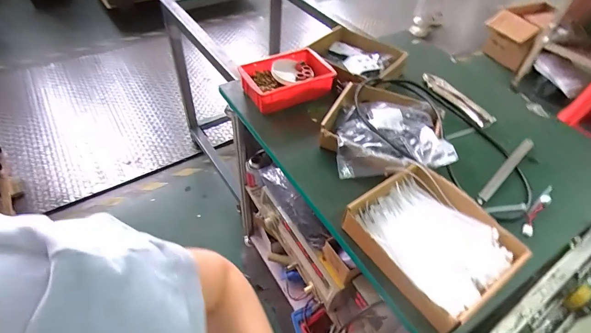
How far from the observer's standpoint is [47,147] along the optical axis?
1726 millimetres

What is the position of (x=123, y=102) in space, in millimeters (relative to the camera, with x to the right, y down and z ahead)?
(-1049, -391, 2037)

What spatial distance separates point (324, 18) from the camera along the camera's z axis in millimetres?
1418

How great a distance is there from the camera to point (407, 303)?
1.607ft

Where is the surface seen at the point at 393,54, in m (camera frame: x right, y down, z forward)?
(0.256, -0.292, 0.877)

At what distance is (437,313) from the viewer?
0.43 meters

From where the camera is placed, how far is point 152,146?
1774 mm

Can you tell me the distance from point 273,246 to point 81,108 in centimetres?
157.6

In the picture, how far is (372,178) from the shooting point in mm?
624

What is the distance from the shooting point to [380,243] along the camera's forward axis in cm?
48.7

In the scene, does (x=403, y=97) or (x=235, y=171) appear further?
(x=235, y=171)

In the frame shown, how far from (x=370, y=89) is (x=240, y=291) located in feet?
1.79

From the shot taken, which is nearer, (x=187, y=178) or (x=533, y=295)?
(x=533, y=295)

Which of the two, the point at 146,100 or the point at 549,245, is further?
the point at 146,100

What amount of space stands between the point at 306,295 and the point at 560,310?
26.90 inches

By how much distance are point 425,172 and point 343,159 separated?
14.5 cm

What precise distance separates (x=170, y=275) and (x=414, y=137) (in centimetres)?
54.8

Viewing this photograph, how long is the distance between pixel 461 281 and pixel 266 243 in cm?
80.7

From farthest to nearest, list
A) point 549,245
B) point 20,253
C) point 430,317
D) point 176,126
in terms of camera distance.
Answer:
point 176,126, point 549,245, point 430,317, point 20,253

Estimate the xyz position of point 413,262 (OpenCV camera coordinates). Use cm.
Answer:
(17.7, 14.3, 50.2)

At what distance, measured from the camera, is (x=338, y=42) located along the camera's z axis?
0.93 metres

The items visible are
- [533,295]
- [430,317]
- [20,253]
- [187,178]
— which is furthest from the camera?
[187,178]

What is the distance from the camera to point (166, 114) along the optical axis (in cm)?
198.9
